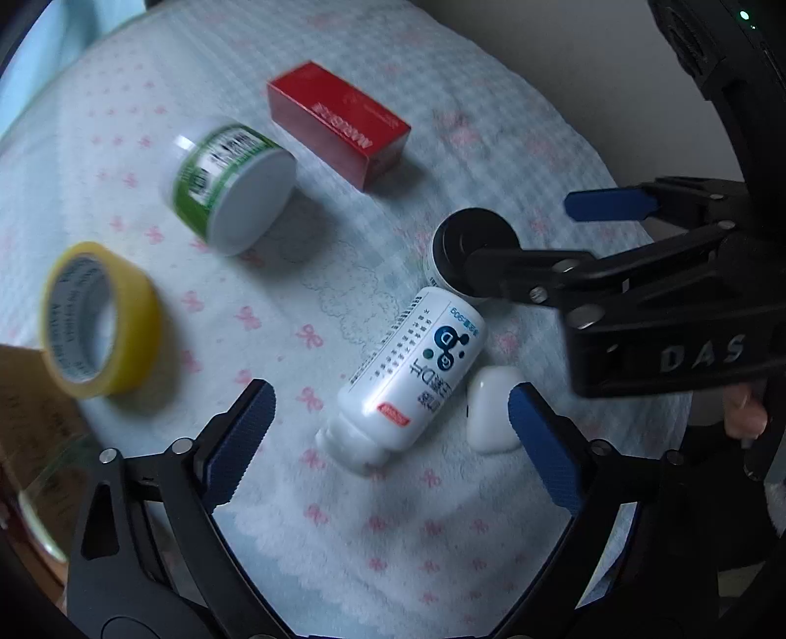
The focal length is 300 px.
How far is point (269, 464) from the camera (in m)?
0.15
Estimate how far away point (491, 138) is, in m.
0.23
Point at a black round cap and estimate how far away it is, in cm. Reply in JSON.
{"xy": [470, 229], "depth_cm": 16.4}
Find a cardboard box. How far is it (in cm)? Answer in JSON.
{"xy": [331, 116], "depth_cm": 16.1}
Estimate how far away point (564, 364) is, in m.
0.20
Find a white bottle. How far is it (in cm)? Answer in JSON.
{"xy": [388, 402], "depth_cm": 13.6}
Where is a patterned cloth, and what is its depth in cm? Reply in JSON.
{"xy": [430, 546], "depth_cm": 15.7}
